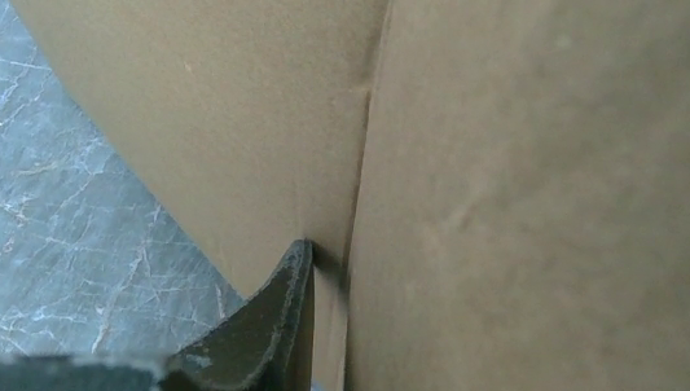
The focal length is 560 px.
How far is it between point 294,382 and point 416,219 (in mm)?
25

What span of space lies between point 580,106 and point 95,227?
281mm

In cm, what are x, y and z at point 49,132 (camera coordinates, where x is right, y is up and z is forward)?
(-16.4, 3.5, 30.8)

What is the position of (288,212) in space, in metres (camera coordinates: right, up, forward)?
(-0.015, -0.004, 0.145)

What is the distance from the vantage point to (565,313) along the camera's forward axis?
0.161 ft

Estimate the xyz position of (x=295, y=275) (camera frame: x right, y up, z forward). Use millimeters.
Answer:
(-10, -15, 110)

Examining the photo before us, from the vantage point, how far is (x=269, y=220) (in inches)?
6.22

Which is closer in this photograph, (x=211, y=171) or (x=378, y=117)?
(x=378, y=117)

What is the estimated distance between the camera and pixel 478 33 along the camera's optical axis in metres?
0.060

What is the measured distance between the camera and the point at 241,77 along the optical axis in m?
0.122

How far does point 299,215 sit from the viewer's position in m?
0.141

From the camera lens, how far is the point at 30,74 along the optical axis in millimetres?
323

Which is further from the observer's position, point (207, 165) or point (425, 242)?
point (207, 165)

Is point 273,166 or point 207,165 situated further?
point 207,165

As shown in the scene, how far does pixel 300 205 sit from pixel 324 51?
0.048 m

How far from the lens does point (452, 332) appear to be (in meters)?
0.062

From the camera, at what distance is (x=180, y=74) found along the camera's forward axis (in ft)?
0.474

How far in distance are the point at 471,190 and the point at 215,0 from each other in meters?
0.076

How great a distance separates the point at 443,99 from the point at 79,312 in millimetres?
253

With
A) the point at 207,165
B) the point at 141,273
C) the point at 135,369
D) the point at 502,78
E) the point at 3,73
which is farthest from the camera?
the point at 3,73

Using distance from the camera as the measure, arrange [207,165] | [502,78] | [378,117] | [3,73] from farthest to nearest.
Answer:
[3,73] → [207,165] → [378,117] → [502,78]

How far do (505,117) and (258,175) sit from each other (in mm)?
99

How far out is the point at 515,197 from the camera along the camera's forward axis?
5.5 centimetres
